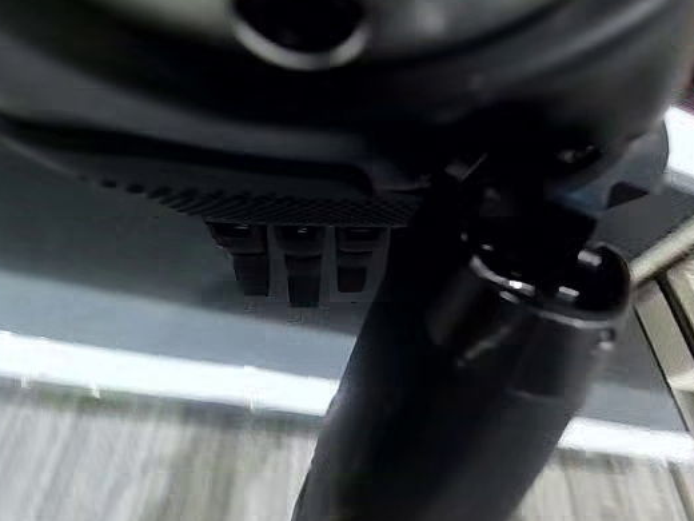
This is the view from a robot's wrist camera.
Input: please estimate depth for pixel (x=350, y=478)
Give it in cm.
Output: 7.7 cm.
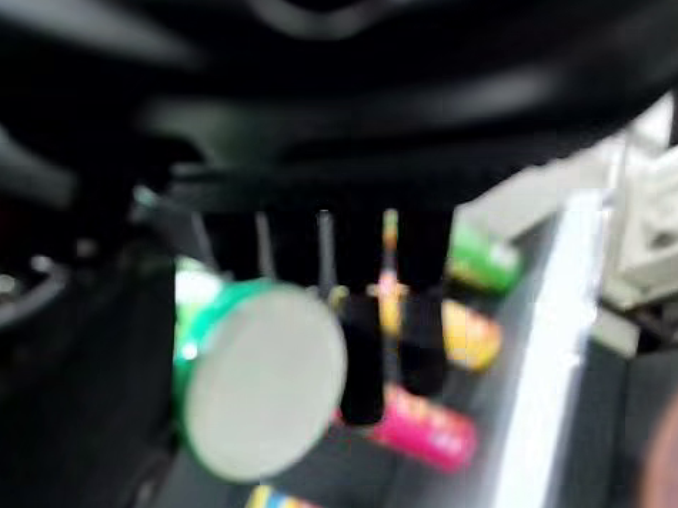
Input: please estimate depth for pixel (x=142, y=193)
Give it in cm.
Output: 6.8 cm.
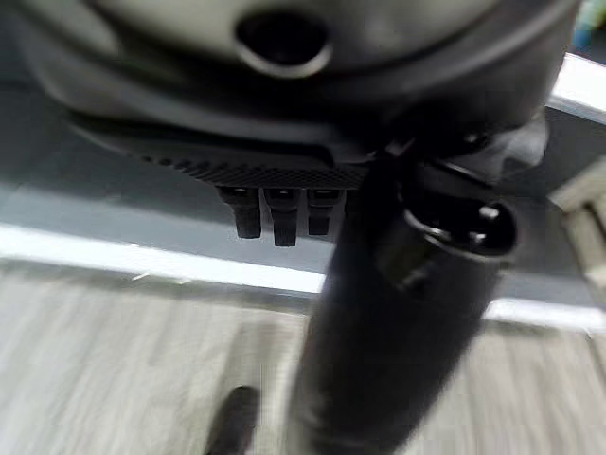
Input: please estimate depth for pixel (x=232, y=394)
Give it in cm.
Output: 49.0 cm.
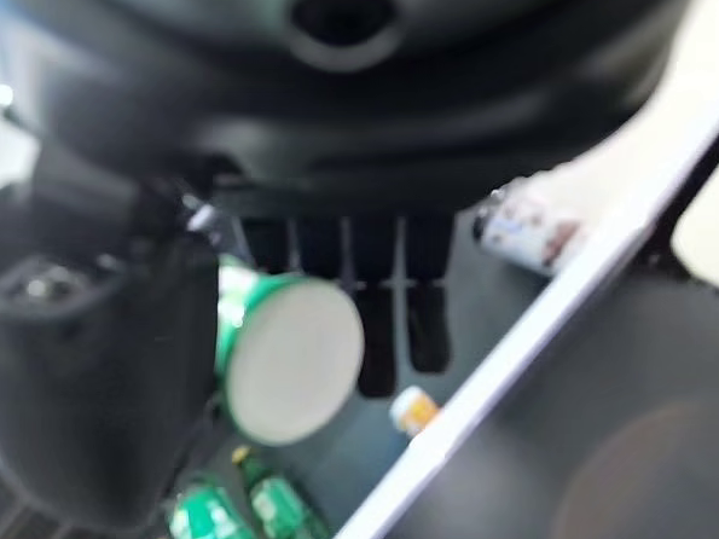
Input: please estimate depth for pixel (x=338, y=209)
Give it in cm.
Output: 7.4 cm.
